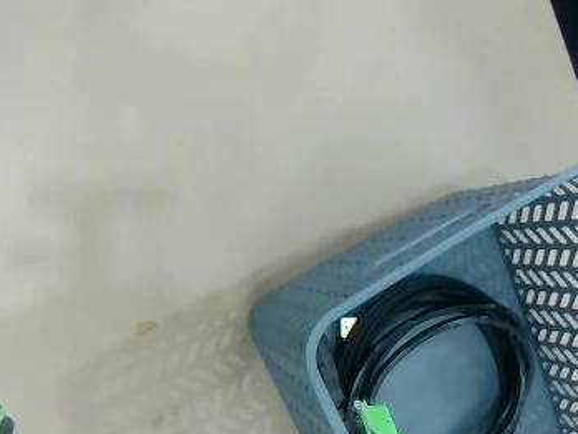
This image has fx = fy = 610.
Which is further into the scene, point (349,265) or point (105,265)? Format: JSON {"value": "point (105,265)"}
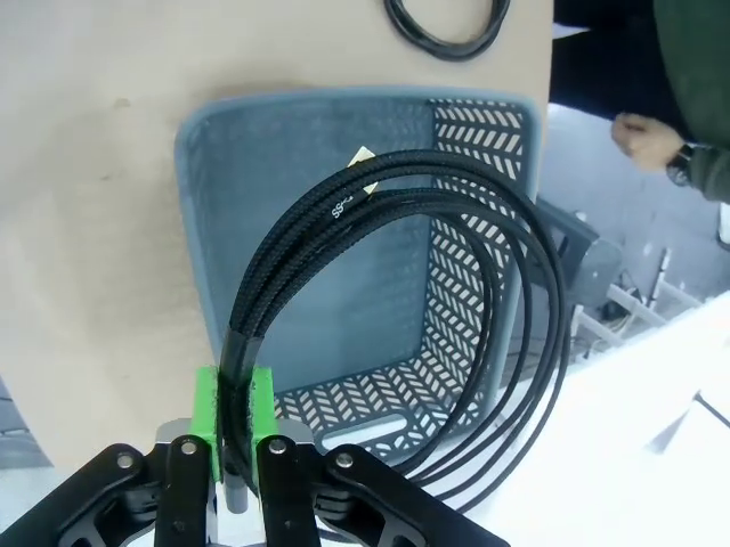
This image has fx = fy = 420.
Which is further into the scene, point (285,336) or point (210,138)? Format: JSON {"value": "point (285,336)"}
